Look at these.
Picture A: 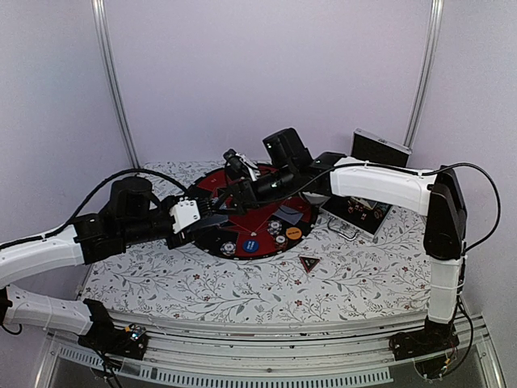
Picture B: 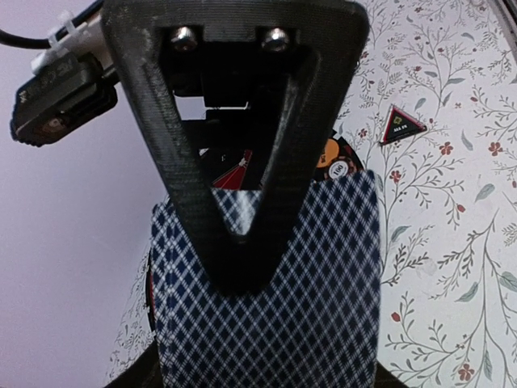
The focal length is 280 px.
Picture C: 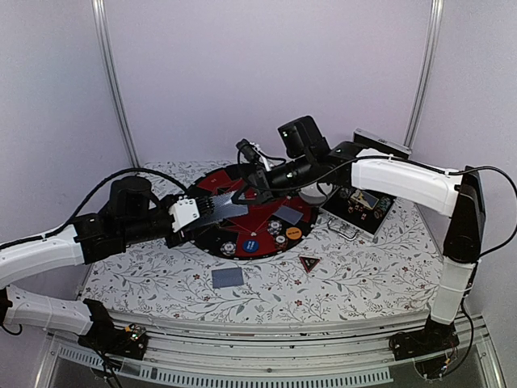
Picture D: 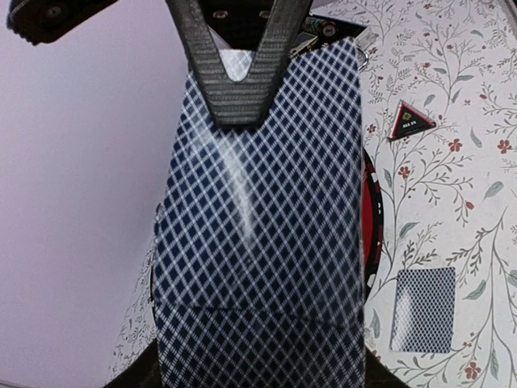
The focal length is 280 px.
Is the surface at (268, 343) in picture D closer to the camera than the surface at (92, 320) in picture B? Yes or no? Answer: Yes
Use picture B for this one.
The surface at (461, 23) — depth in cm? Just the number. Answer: 31.3
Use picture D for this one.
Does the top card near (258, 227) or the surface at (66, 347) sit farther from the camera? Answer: surface at (66, 347)
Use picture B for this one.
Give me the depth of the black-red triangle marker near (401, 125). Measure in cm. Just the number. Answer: 32.5
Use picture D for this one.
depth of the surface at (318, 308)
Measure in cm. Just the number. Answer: 6.0
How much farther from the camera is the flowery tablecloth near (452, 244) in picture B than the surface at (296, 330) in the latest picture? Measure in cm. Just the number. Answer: 16.8
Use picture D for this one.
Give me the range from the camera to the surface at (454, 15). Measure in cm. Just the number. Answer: 32.5
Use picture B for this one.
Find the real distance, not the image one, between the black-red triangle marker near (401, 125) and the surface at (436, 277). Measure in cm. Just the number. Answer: 20.1
